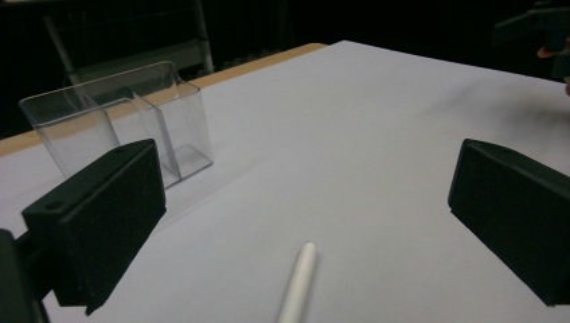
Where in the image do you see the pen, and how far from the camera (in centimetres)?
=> (300, 283), 19.8cm
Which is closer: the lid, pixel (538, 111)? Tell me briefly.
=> I'd need a view that shows the lid, and this one doesn't.
